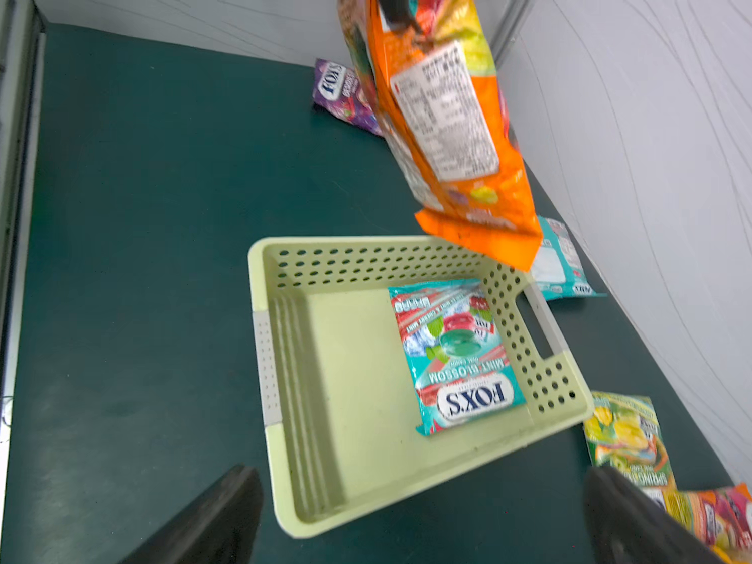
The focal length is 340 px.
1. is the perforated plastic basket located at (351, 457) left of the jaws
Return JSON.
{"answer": true}
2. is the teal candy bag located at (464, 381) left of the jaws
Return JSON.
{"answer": false}
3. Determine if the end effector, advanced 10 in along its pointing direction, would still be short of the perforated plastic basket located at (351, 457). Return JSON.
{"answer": false}
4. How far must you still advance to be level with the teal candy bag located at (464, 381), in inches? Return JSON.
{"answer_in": 9.3}
